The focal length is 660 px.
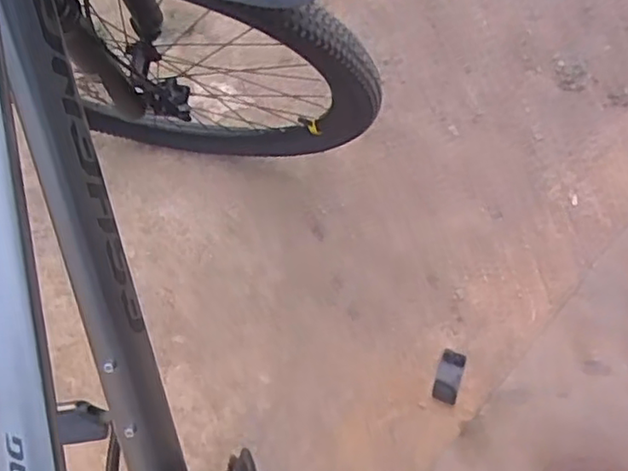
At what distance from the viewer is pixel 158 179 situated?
1.14 meters

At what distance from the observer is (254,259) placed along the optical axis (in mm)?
1070

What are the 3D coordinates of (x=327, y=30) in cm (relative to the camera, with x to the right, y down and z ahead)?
(1.3, -20.6, 65.7)

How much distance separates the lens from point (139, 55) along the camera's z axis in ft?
2.79

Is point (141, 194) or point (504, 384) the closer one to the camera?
point (504, 384)

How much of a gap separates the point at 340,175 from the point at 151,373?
0.68 metres

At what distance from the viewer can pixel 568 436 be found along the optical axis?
967 millimetres

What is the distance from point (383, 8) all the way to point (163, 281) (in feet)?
2.30

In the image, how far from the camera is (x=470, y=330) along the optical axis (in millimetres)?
1035

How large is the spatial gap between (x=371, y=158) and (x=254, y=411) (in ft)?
1.58

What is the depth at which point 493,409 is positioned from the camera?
972mm

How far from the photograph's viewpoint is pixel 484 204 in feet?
3.73

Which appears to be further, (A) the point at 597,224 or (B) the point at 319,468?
(A) the point at 597,224

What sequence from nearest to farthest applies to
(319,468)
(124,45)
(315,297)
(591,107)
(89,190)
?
1. (89,190)
2. (124,45)
3. (319,468)
4. (315,297)
5. (591,107)

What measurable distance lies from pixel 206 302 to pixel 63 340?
227 mm

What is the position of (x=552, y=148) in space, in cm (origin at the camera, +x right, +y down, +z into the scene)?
(41.9, -15.4, 119.0)

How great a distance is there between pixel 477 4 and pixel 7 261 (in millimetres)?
1197

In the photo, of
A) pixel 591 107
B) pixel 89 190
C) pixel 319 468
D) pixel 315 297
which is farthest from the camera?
pixel 591 107

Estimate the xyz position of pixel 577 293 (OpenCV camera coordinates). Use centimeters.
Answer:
(40.5, 8.9, 105.3)

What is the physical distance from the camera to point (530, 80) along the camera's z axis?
1251 mm

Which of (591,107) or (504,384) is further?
(591,107)

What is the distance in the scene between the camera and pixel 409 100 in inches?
47.71

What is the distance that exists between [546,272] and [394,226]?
0.815 feet
